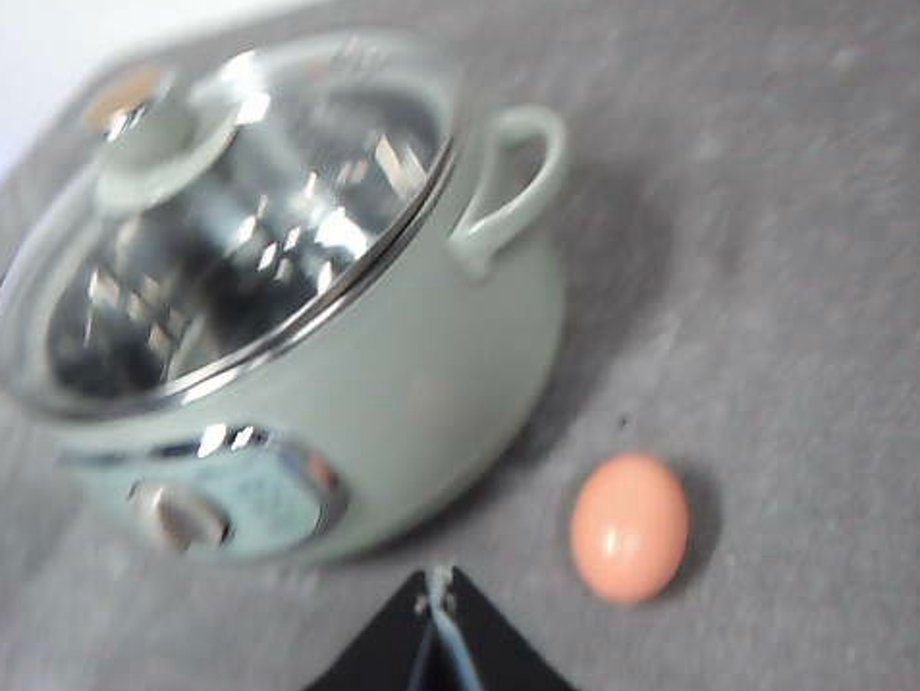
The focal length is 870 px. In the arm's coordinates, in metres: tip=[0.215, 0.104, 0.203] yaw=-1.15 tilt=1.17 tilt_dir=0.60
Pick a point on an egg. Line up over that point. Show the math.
Egg: at (633, 525)
Where the gripper would land: below the image
Gap right in the image: about 0.014 m
Gap up in the image: about 0.119 m
Image right, in the arm's axes = (cos(yaw), sin(yaw)) = (cos(-1.15), sin(-1.15)) = (0.408, -0.913)
Image up, in the arm's axes = (-sin(yaw), cos(yaw)) = (0.913, 0.408)
Move = gap right * image right + gap up * image up = 0.014 * (0.408, -0.913) + 0.119 * (0.913, 0.408) = (0.114, 0.036) m
New position = tip + move = (0.215, 0.104) + (0.114, 0.036) = (0.329, 0.140) m
Distance to move = sqrt(0.114^2 + 0.036^2) = 0.120 m
Lined up before the move (within 0.02 m)? 0.120 >= 0.02, so no
